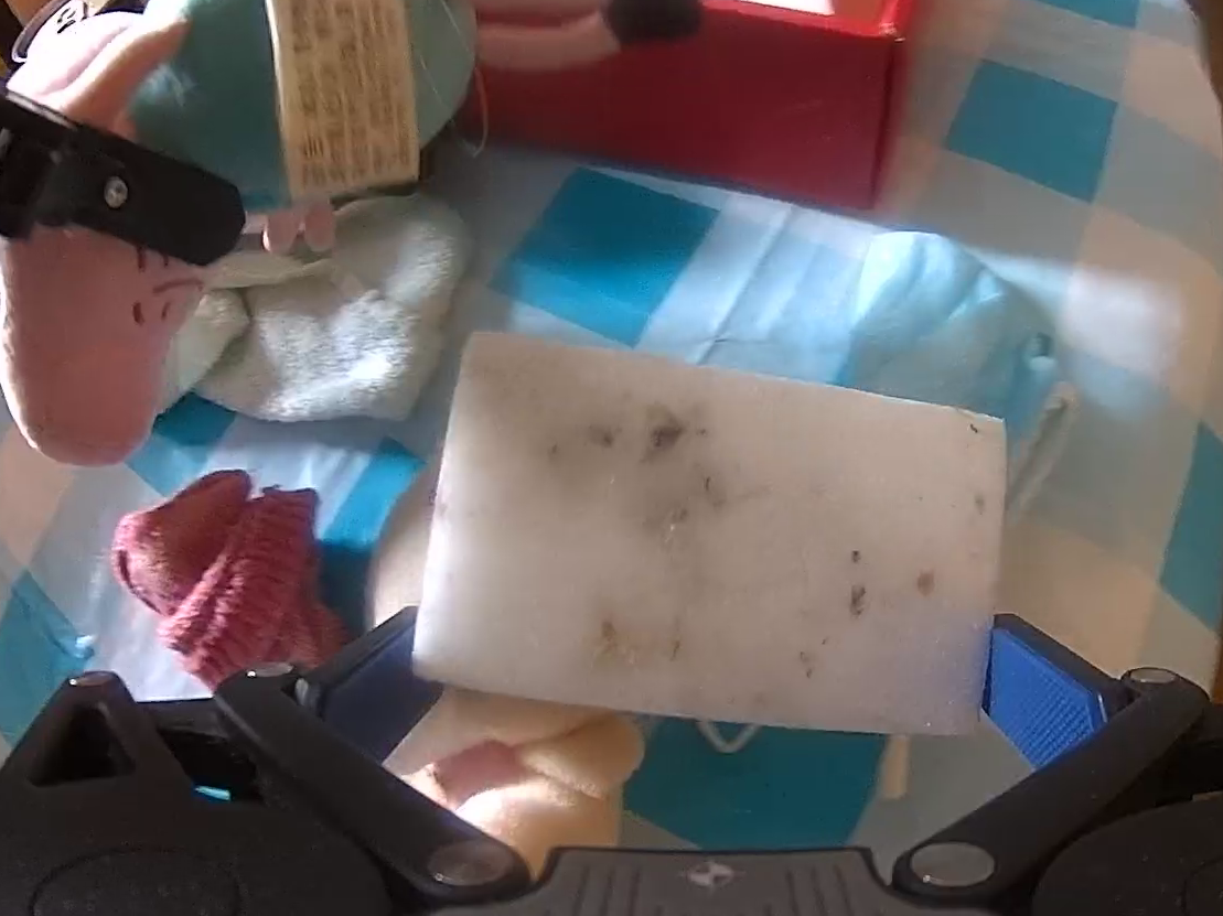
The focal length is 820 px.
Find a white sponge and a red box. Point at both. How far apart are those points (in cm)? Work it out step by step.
White sponge: pixel (656, 537), depth ≈ 12.4 cm
Red box: pixel (779, 98), depth ≈ 21.4 cm
Gap in the image plane ≈ 11.1 cm
Depth gap = 21.4 - 12.4 = 9.0 cm
Straight-line distance = √(gap in the image plane² + depth gap²) = √(11.1² + 9.0²) = 14.3 cm
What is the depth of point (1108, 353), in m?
0.228
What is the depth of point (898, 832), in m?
0.178
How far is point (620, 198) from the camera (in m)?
0.262
